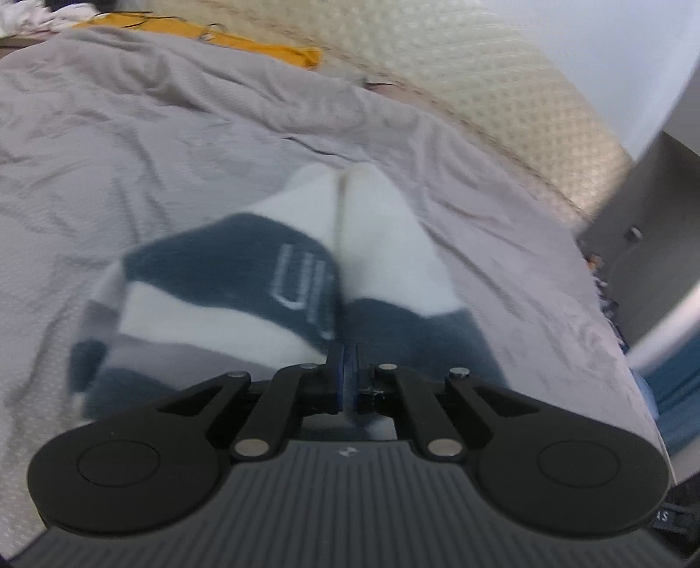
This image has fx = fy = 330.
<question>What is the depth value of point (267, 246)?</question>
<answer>The estimated depth of point (267, 246) from the camera is 0.22 m.</answer>
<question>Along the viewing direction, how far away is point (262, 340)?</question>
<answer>Measured from the camera, point (262, 340) is 0.17 m away.</answer>
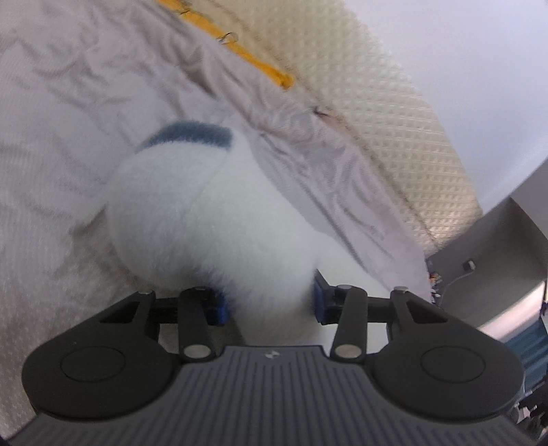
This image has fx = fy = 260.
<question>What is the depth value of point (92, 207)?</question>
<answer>The estimated depth of point (92, 207) from the camera is 0.20 m.</answer>
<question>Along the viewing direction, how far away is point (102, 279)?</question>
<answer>Measured from the camera, point (102, 279) is 0.17 m away.</answer>
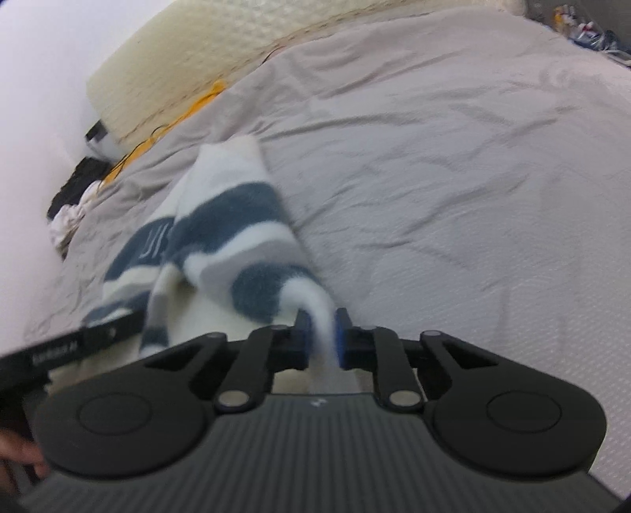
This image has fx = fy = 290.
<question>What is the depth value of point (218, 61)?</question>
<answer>The estimated depth of point (218, 61) from the camera is 0.84 m.</answer>
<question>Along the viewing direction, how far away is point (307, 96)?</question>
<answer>Measured from the camera, point (307, 96) is 0.62 m away.</answer>
